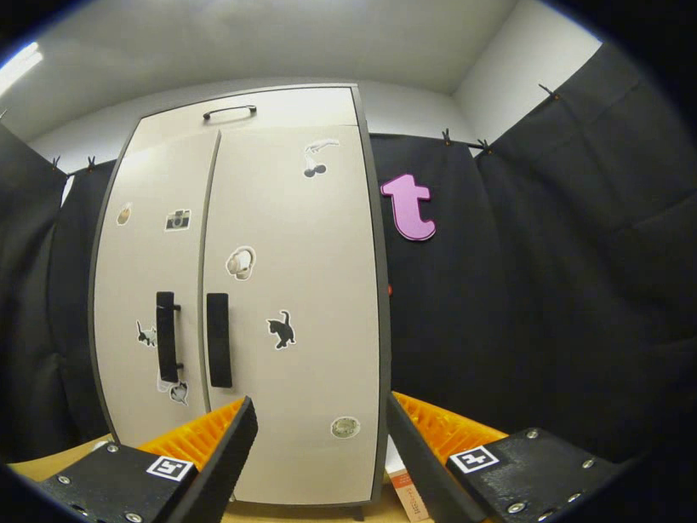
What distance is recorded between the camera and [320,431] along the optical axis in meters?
0.323

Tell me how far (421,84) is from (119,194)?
293.0 cm

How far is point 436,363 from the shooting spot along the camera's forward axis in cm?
86.9

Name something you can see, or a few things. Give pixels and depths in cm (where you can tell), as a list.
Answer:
- box (405, 489)
- pale shoe cabinet (243, 211): 39.5 cm

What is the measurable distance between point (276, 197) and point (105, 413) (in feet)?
1.900

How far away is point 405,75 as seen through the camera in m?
2.102

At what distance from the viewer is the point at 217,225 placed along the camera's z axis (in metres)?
0.382

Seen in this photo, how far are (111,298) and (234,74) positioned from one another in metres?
2.612

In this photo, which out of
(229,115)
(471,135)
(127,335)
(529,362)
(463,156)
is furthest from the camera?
(471,135)

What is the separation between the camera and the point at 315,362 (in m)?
0.348

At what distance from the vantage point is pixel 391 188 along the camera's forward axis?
1.028 meters

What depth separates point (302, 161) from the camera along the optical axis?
440 mm

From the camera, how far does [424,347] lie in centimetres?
88.4

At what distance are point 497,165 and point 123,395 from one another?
5.238ft

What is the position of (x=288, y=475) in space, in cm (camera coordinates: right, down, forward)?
(-7.8, 38.1, 29.3)

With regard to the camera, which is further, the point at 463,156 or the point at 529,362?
the point at 463,156

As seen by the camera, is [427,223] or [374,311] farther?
[427,223]

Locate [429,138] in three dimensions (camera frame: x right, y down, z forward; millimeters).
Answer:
(422, -693, 1200)
